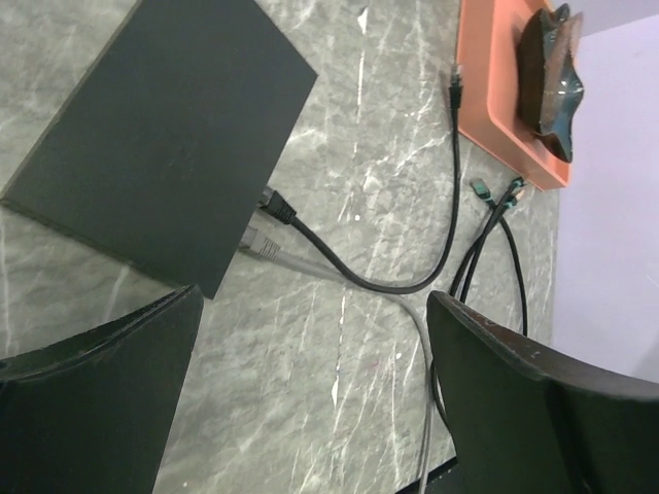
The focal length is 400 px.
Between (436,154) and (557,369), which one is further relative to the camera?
(436,154)

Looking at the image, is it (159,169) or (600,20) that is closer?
(159,169)

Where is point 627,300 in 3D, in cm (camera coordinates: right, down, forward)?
(53.6, 9.0, 71.3)

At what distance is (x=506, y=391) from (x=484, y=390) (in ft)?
0.040

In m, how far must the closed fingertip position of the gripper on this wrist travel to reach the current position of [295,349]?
0.149

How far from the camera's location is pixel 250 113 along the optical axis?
0.224 m

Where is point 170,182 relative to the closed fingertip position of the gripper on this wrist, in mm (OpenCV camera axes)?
(-70, -50, 43)

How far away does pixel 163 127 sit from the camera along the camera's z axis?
189mm

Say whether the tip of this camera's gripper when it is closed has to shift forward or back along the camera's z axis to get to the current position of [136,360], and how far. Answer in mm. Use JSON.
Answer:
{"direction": "back", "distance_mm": 48}

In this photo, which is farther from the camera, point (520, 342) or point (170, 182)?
point (170, 182)

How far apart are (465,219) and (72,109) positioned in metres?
0.409

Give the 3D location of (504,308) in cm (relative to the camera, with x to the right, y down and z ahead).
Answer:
(24.8, 8.3, 56.6)

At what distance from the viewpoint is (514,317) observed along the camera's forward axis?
597 millimetres

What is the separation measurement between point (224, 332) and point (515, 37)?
0.530 metres

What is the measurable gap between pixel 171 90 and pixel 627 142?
831 millimetres

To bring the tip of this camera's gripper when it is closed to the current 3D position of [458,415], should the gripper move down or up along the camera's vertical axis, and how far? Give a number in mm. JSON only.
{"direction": "down", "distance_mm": 28}

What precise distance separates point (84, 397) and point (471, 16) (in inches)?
19.85

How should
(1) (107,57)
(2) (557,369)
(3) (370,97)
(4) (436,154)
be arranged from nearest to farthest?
(2) (557,369) < (1) (107,57) < (3) (370,97) < (4) (436,154)

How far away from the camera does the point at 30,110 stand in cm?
17.2

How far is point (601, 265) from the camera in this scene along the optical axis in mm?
742

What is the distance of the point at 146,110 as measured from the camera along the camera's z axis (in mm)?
184

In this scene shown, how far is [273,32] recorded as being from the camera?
0.232 meters

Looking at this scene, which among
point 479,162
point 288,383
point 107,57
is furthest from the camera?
point 479,162

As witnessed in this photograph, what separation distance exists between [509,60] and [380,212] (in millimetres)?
324

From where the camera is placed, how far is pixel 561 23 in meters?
0.515

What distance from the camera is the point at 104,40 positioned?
192 mm

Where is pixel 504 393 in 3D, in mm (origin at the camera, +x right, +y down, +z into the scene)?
(36, 30, 82)
